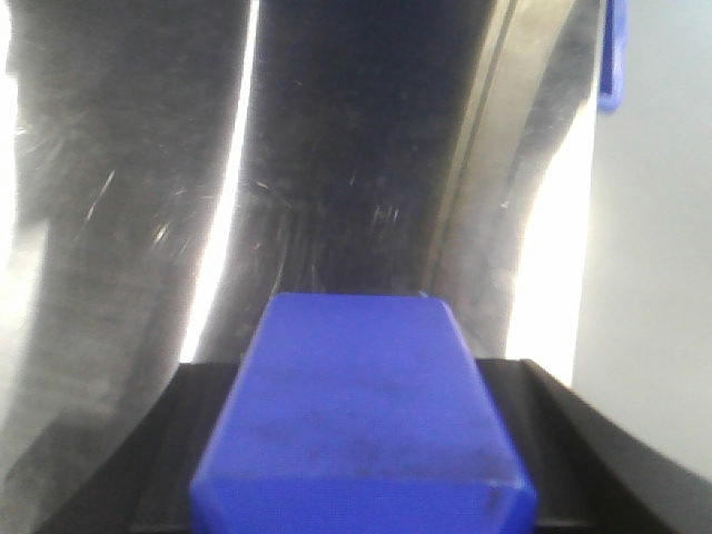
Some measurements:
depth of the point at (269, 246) 24.8cm
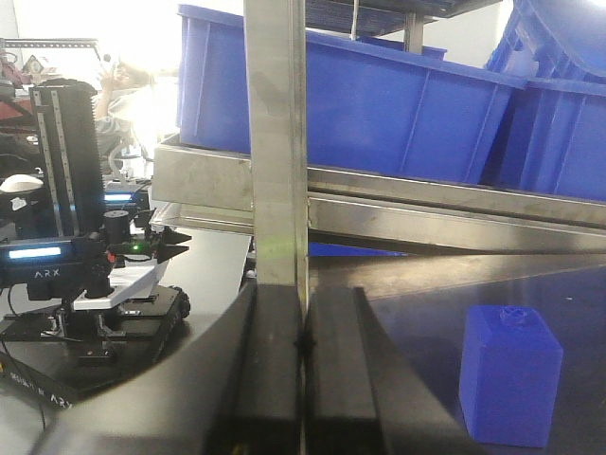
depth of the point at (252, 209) 56.0cm
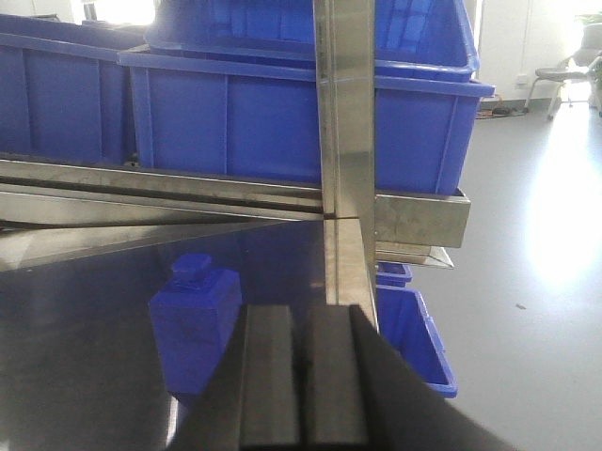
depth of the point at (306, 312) 40.3cm
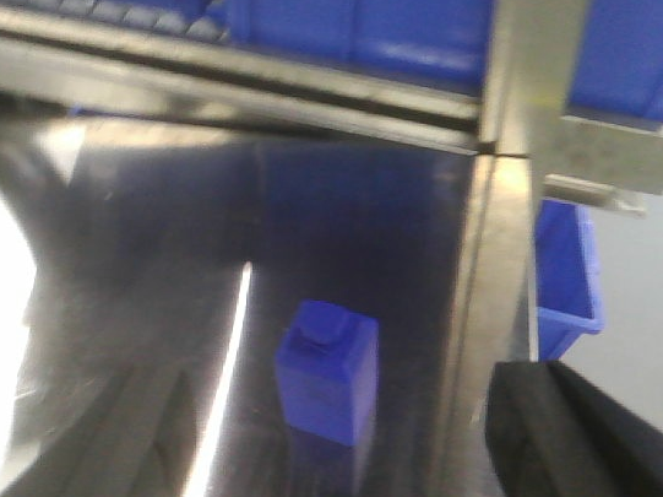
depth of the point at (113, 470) 8.4cm
